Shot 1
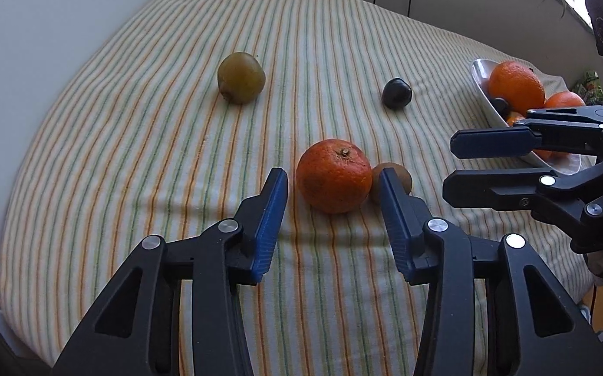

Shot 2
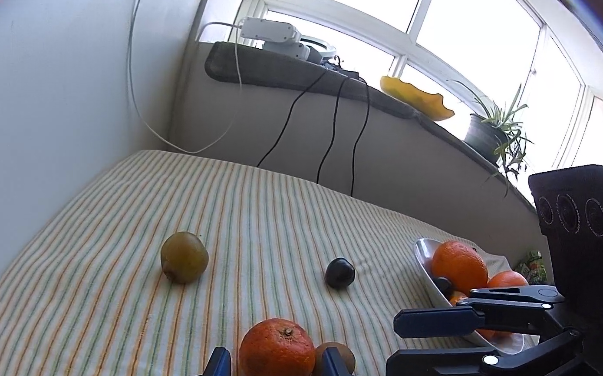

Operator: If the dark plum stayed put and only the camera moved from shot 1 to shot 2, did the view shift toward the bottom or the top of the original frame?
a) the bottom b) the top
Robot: b) the top
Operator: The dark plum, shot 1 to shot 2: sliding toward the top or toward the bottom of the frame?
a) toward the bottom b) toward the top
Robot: a) toward the bottom
